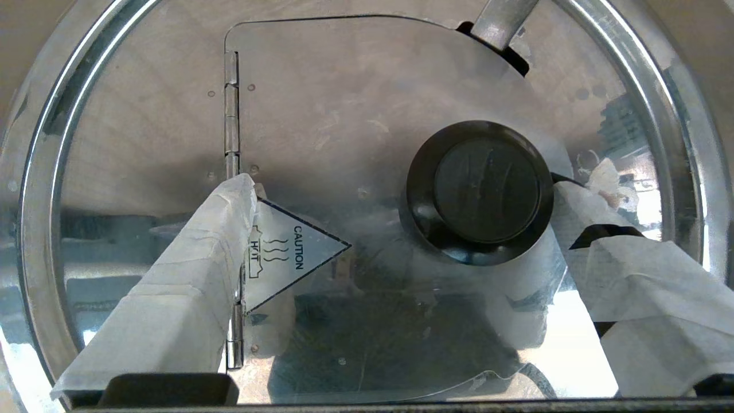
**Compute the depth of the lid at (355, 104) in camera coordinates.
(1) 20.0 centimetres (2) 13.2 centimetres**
2

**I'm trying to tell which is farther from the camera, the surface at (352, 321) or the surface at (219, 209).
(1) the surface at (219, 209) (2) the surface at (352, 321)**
2

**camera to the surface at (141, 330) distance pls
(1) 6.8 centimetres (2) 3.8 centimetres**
1

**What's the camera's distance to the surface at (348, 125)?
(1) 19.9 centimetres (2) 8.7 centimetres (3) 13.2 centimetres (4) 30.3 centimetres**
3

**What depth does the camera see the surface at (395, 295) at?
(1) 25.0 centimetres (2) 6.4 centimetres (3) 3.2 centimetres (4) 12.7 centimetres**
4

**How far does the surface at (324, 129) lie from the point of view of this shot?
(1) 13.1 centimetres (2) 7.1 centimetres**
1

